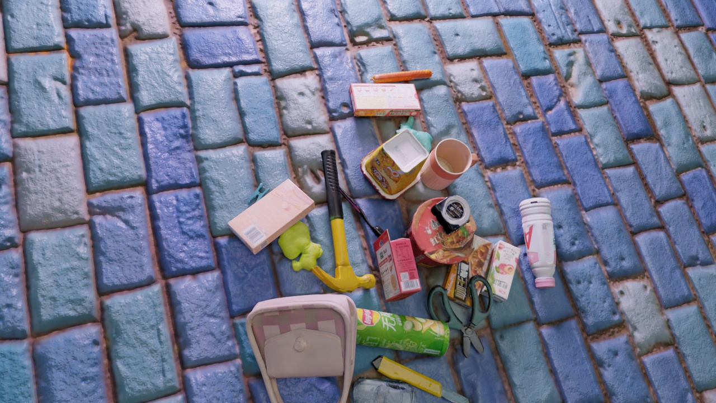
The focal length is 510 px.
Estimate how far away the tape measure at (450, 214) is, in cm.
100.7
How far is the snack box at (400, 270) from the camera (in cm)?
101.9
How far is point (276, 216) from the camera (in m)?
1.01
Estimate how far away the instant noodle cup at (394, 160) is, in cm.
108.7
